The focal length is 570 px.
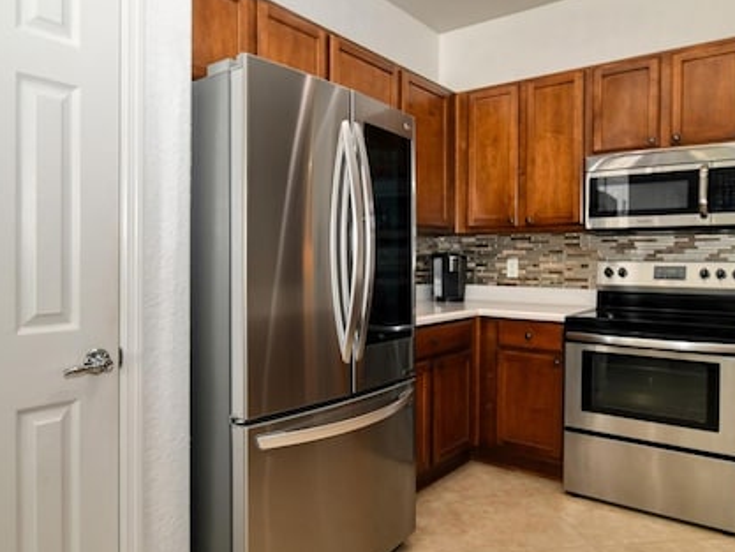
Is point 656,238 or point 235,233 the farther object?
point 656,238

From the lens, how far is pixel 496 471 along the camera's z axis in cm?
324

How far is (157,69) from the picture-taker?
5.70ft

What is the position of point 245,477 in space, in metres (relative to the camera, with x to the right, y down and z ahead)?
(-0.36, 0.60, 1.73)

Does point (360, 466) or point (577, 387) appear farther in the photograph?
point (577, 387)

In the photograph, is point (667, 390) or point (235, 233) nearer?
point (235, 233)

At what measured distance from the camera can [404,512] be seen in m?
2.32

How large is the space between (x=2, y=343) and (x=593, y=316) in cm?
252

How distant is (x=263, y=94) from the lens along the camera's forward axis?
1.76 m

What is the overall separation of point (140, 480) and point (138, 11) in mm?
1330

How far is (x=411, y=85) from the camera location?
128 inches

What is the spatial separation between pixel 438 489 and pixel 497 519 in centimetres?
45

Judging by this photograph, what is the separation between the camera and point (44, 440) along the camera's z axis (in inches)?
59.8

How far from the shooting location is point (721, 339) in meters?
2.40

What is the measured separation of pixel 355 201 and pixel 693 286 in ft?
6.76

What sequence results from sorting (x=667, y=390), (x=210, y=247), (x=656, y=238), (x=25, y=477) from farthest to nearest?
1. (x=656, y=238)
2. (x=667, y=390)
3. (x=210, y=247)
4. (x=25, y=477)

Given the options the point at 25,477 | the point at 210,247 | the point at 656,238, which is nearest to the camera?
the point at 25,477

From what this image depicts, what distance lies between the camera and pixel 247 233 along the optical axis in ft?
5.64

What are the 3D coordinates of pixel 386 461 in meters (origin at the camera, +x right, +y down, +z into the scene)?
(0.08, 0.72, 2.20)

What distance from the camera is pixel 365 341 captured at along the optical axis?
206cm

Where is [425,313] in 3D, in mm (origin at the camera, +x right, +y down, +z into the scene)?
(326, 203, 3100)

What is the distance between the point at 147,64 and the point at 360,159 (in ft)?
2.36

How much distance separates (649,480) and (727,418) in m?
0.47
